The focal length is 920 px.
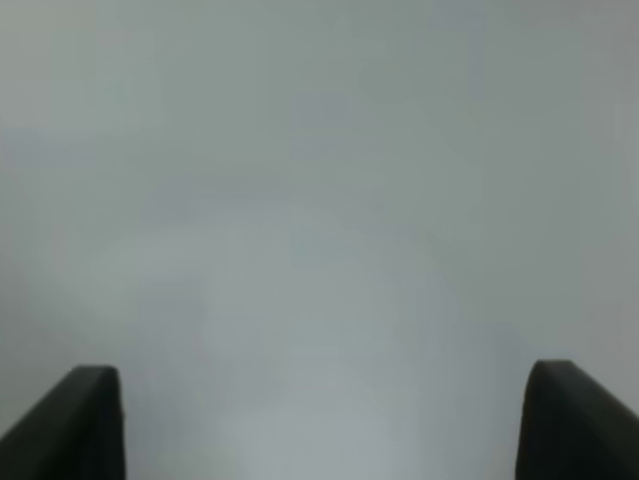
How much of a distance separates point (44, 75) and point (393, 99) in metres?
0.10

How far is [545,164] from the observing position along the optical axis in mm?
297

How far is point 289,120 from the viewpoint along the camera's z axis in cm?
28.1

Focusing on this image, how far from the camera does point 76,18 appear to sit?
0.26 m

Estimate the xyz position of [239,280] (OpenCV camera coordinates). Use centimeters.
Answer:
(-2.7, 1.3, 30.6)

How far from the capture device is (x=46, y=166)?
0.921ft

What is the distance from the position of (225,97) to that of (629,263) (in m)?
0.15

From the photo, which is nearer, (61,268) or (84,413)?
(84,413)

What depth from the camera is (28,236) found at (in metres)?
0.29

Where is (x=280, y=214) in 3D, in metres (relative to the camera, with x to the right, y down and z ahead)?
(-0.013, -0.008, 0.296)

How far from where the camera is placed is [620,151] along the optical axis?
0.974 feet

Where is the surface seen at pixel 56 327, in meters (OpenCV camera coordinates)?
(-0.088, 0.029, 0.308)

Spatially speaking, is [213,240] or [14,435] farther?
[213,240]

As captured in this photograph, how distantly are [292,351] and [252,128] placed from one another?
0.08 m

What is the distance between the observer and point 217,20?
26.4 cm

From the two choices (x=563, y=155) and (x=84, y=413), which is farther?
(x=563, y=155)

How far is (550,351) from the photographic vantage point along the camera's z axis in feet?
1.09

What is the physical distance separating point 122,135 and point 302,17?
66 mm

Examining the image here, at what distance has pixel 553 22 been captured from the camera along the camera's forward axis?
0.901ft

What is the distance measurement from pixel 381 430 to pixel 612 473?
0.817 feet

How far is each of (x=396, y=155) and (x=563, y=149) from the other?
53mm
